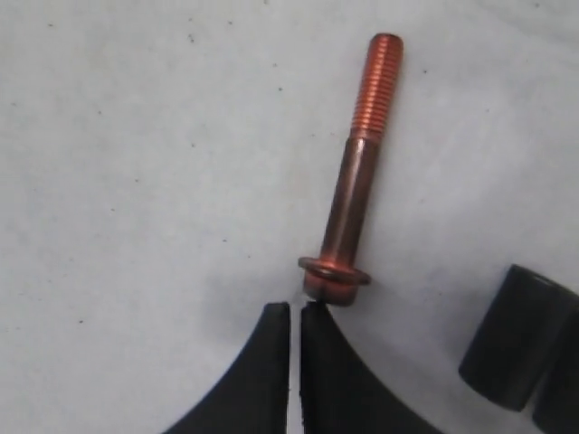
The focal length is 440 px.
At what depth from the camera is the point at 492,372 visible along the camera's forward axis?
119 millimetres

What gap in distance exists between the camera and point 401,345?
0.436 ft

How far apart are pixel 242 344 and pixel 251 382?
66 millimetres

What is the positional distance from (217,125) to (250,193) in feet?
0.073

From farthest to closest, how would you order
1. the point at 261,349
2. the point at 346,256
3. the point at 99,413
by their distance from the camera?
the point at 99,413, the point at 346,256, the point at 261,349

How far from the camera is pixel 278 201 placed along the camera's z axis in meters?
0.132

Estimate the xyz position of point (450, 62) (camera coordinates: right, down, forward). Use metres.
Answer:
(0.044, -0.037, 0.124)

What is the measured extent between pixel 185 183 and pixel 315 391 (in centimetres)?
8.1

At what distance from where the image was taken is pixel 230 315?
0.450 feet

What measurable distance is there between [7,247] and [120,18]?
0.263ft

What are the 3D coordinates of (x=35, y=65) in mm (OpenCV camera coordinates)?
(-78, -40, 135)

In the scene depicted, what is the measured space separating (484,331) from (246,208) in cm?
7.5

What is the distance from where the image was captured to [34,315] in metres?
0.144

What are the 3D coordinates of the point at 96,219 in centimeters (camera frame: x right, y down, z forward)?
(-6.2, 0.7, 13.8)

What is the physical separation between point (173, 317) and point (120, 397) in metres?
0.032

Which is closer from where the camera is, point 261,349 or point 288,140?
point 261,349

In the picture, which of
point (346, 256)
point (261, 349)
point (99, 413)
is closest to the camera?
point (261, 349)

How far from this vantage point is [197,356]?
14.0 centimetres

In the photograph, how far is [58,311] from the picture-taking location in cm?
14.3

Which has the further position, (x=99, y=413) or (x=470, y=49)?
(x=99, y=413)

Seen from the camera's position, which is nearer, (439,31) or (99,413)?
(439,31)

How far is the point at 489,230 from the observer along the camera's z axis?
0.127 metres

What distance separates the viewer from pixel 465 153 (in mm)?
126
